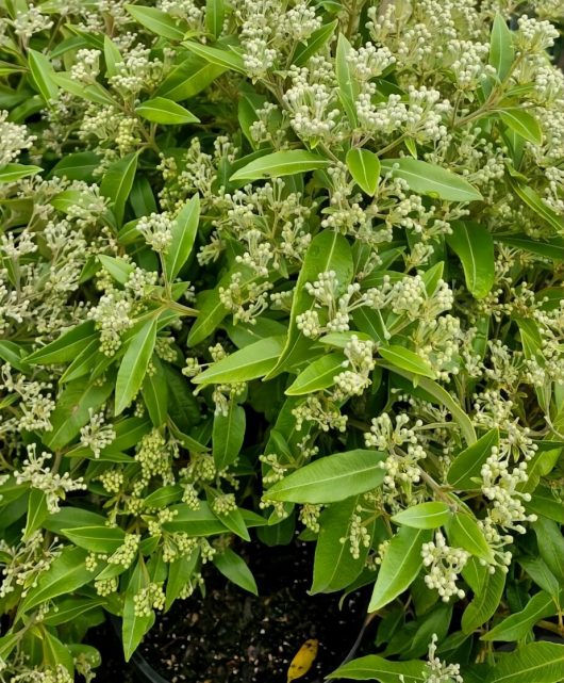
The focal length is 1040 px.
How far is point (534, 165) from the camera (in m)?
0.789
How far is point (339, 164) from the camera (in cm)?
68.2
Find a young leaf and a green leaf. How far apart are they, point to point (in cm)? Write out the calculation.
Young leaf: pixel (331, 478), depth ≈ 64.9 cm
Green leaf: pixel (302, 301), depth ≈ 66.6 cm
Gap in the image plane ≈ 11.3 cm
Depth gap = 66.6 - 64.9 = 1.7 cm
Total distance = √(gap in the image plane² + depth gap²) = √(11.3² + 1.7²) = 11.4 cm
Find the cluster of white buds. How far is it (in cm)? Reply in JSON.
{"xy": [444, 567], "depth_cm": 63.2}
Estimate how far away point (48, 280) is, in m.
0.800
